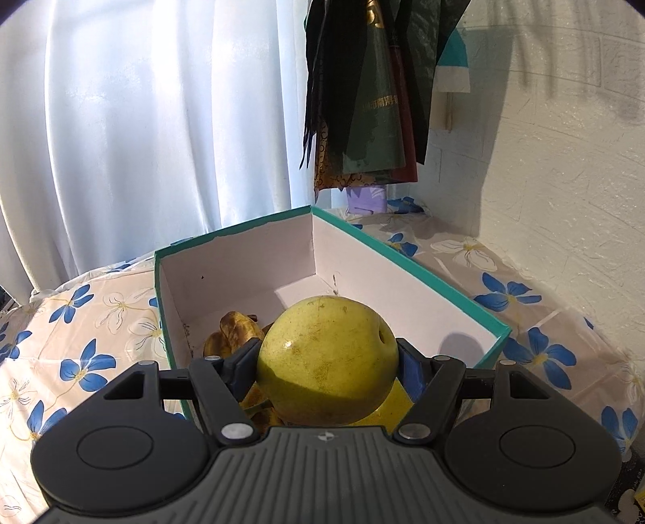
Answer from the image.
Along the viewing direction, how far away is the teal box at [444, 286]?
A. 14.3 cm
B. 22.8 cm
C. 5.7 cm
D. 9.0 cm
B. 22.8 cm
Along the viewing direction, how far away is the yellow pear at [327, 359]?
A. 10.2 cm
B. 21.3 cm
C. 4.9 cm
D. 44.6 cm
A. 10.2 cm
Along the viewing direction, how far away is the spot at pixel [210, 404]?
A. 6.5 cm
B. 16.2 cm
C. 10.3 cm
A. 6.5 cm
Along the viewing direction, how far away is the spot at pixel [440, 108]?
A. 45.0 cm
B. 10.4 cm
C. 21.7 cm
A. 45.0 cm
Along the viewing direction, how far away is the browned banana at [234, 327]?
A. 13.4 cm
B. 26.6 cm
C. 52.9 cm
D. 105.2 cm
B. 26.6 cm
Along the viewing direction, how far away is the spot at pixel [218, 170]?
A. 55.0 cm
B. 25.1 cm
A. 55.0 cm
